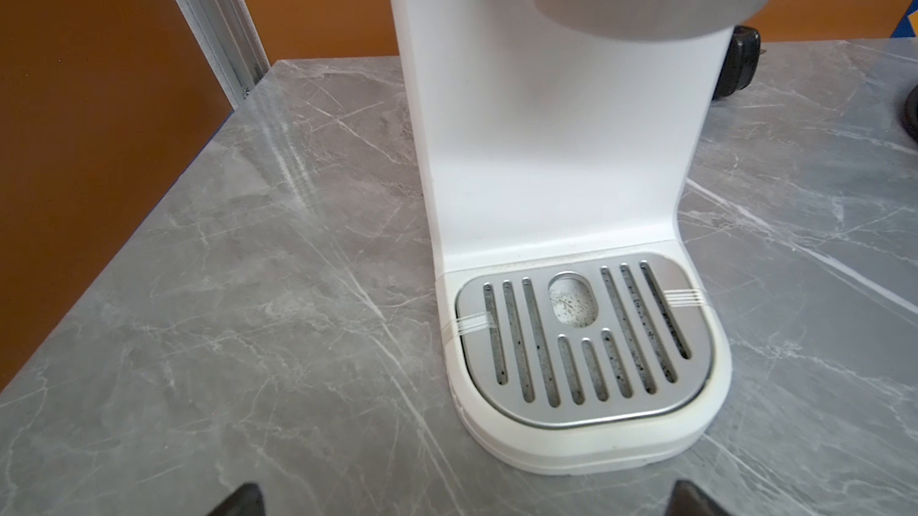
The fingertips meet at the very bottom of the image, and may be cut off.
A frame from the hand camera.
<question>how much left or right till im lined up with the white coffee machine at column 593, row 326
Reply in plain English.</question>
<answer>For the fingers to line up with the white coffee machine, the hand should shift 5.2 centimetres right.</answer>
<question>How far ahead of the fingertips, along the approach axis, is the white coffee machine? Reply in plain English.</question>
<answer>Along the tool axis, the white coffee machine sits beyond the tool tip by 8.0 centimetres.</answer>
